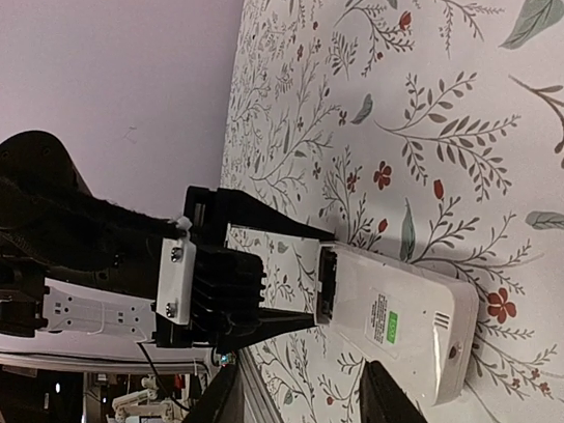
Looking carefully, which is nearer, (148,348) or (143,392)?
(148,348)

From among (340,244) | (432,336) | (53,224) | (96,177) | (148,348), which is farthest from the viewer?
(148,348)

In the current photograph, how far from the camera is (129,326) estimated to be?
510 mm

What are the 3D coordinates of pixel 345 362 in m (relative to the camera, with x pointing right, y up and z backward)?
(0.043, -0.105, -0.229)

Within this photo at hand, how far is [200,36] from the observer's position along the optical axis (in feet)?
2.278

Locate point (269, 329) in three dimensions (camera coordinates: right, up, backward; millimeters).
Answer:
(-9, -78, -226)

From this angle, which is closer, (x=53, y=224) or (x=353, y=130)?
(x=53, y=224)

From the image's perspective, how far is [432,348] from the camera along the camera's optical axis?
126 millimetres

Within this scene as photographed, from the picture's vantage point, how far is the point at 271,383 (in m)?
0.380

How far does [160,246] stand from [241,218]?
54 mm

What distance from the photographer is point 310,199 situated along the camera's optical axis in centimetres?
29.7

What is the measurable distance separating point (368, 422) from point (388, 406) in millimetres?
17

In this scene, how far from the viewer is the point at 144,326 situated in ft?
1.742

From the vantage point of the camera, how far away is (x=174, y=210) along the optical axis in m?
0.768

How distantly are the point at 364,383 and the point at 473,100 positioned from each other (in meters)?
0.123

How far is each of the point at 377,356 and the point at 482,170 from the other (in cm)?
10.3

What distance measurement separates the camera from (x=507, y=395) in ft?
0.351

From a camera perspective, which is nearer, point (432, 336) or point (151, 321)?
point (432, 336)

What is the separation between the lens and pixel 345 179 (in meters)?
0.241

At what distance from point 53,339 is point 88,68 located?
65.7 centimetres

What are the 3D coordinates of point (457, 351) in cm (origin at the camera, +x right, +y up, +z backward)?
(6.8, -5.6, -12.0)

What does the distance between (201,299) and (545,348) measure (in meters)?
0.135

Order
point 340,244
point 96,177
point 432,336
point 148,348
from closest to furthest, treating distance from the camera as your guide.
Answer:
point 432,336
point 340,244
point 96,177
point 148,348
